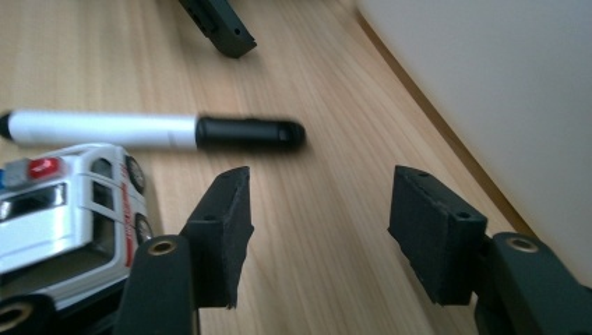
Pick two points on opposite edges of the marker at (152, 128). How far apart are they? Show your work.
Actual span ≈ 1.4 cm
Edges: (152, 146), (153, 114)
Apparent span = √((153 − 152)² + (146 − 114)²) = 32 px
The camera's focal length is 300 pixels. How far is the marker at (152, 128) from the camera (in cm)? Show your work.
Distance = focal length × actual span / apparent span = 300 × 1.4 / 32 = 13.1 cm
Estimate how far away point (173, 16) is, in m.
0.191
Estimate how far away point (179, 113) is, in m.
0.152
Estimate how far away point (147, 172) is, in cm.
13.6
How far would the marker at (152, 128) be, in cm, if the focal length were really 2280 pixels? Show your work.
Distance = focal length × actual span / apparent span = 2280 × 1.4 / 32 = 99.8 cm
